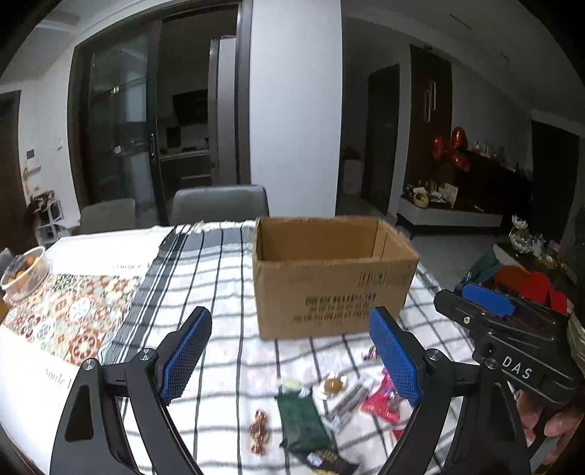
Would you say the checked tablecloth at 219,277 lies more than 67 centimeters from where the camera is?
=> No
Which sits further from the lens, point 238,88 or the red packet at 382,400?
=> Point 238,88
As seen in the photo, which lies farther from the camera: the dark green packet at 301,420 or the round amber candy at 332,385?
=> The round amber candy
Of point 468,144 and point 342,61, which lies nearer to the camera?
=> Point 342,61
